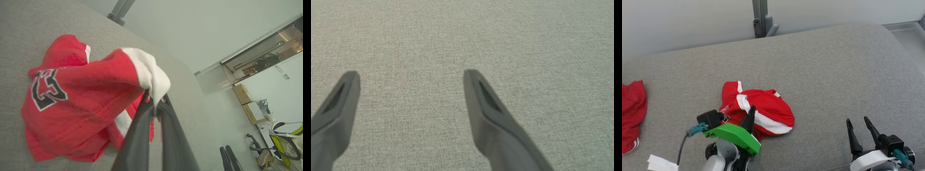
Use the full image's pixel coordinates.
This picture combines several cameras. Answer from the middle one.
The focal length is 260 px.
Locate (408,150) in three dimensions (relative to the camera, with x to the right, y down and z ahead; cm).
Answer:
(-4.0, 4.8, 19.6)

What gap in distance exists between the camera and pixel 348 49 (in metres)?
0.267

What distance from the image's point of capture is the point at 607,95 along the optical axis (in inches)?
10.20

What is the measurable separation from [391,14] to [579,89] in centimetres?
22.6

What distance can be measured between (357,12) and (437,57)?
14.7 cm

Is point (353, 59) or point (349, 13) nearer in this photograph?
point (353, 59)

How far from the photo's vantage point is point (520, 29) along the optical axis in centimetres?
32.3

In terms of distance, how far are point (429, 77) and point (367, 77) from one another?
2.34 inches

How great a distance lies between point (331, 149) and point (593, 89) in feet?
0.791

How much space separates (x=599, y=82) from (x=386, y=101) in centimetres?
19.4

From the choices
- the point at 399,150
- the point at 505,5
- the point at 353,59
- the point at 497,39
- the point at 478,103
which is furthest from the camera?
the point at 505,5

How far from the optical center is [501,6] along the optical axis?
0.364 meters

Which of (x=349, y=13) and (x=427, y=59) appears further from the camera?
(x=349, y=13)

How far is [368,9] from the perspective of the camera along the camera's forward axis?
33.6cm

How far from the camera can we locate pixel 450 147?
20.3 centimetres

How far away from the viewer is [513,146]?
82mm

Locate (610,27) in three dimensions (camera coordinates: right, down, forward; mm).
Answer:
(171, -69, 344)

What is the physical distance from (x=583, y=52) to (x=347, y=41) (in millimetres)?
253

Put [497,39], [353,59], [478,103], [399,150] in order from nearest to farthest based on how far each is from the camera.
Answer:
1. [478,103]
2. [399,150]
3. [353,59]
4. [497,39]

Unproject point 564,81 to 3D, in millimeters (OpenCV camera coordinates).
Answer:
(91, -5, 265)

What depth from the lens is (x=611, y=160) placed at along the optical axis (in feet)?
0.704

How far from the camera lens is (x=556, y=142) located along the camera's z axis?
218mm

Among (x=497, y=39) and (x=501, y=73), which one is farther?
(x=497, y=39)
